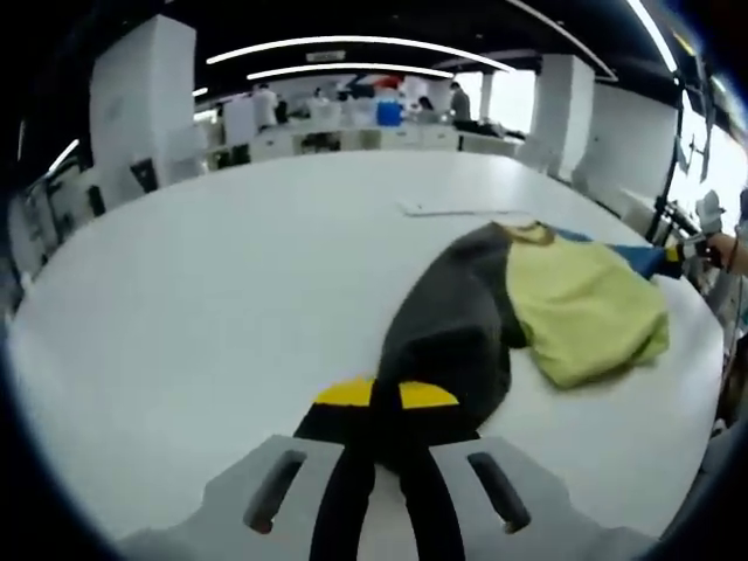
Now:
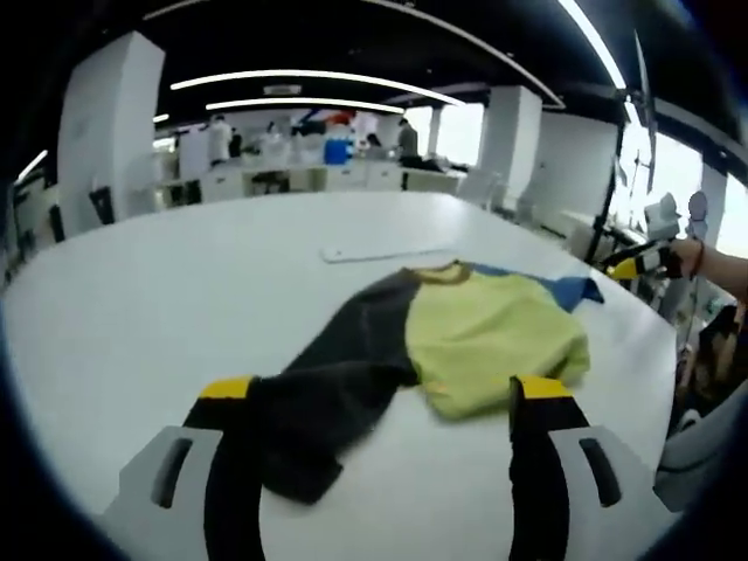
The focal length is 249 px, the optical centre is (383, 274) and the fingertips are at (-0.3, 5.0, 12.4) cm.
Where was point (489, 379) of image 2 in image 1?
[596, 347]
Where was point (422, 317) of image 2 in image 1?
[520, 276]
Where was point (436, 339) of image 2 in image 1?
[539, 300]
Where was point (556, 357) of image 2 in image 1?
[646, 331]
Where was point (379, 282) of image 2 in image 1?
[469, 236]
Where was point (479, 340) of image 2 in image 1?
[579, 305]
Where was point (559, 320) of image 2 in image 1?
[646, 293]
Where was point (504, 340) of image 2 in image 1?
[601, 308]
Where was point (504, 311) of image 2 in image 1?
[595, 277]
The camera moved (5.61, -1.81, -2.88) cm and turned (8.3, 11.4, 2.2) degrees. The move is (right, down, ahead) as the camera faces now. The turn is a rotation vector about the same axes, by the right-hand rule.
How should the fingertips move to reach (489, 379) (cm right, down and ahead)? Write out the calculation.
Same point in image 1: (596, 347)
Lens distortion: too large to triangulate
Depth by eye ≈ 20.6 cm
Right of the camera ≈ 10.2 cm
Down from the camera ≈ 10.0 cm
From the fingertips = (right, down, depth) − fingertips = (10.2, 10.0, 20.6) − (-0.3, 5.0, 12.4) = (10.5, 5.0, 8.2) cm
Is that point where the fingertips would close? no
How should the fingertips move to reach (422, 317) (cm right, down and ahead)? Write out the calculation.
Same point in image 1: (520, 276)
Lens distortion: too large to triangulate
Depth by eye ≈ 30.6 cm
Right of the camera = (x − centre x) × depth / focal length = (422 − 383) × 30.6 / 249 = 4.8 cm
Down from the camera = (y − centre y) × depth / focal length = (317 − 274) × 30.6 / 249 = 5.3 cm
From the fingertips = (right, down, depth) − fingertips = (4.8, 5.3, 30.6) − (-0.3, 5.0, 12.4) = (5.1, 0.3, 18.2) cm
Is that point where the fingertips would close? no
